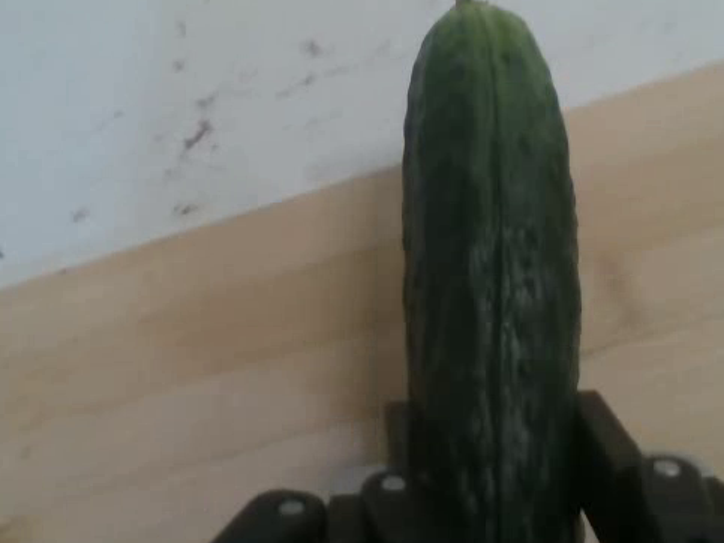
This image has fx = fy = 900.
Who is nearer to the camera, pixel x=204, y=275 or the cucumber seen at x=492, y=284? cucumber seen at x=492, y=284
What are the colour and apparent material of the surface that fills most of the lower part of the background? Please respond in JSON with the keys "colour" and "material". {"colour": "light brown", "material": "wood"}
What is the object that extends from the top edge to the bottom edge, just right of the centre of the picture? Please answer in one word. Cucumber
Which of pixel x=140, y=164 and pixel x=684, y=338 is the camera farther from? pixel x=140, y=164
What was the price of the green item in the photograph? The photo cannot show that.
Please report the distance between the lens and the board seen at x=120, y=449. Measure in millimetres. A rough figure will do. 255
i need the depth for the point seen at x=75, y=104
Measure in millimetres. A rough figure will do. 303
